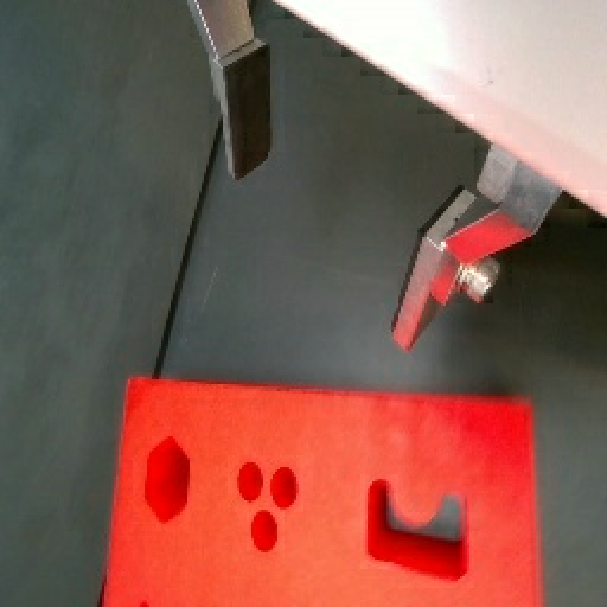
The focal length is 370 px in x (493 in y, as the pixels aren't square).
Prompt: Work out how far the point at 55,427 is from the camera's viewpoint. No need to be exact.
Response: It's 265 mm away.

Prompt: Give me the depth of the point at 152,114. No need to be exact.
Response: It's 283 mm away.

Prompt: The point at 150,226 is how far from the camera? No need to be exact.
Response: Its depth is about 286 mm.

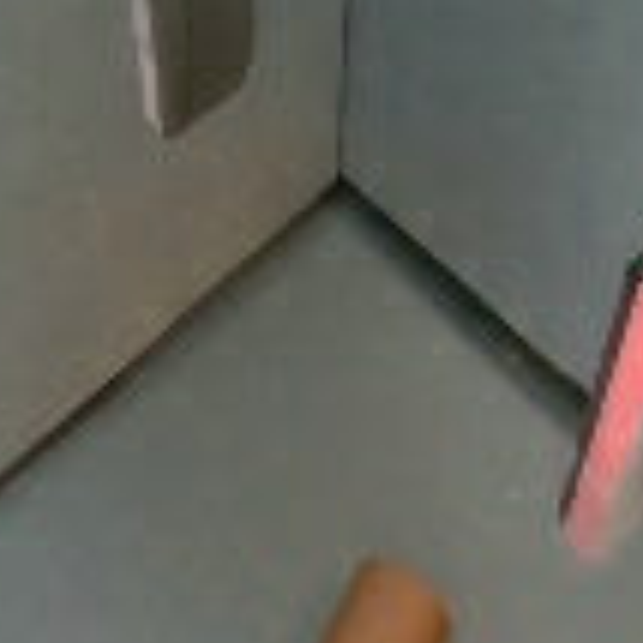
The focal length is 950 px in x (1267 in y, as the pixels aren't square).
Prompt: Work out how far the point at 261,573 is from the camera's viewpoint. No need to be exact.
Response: It's 323 mm away.

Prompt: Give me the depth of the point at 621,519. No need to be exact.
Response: It's 127 mm away.

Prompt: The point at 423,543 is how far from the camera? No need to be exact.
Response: Its depth is about 329 mm.

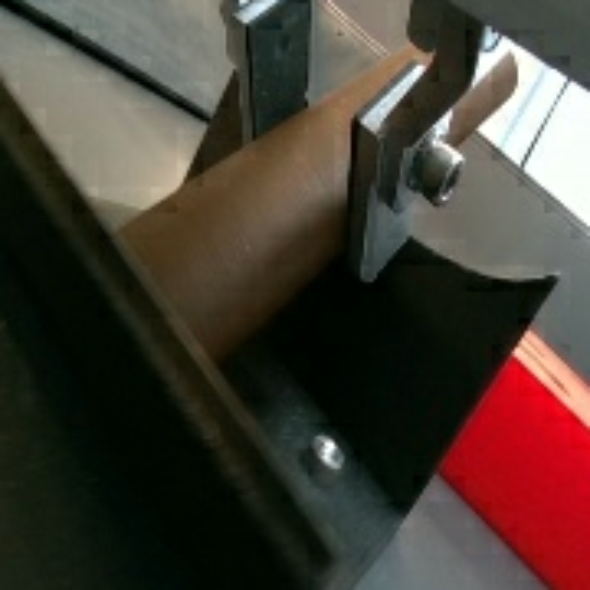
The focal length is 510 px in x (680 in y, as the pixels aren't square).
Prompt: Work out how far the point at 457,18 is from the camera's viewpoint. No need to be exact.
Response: It's 97 mm away.

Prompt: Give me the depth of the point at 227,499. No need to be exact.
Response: It's 68 mm away.

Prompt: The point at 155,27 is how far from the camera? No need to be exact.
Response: Its depth is about 380 mm.

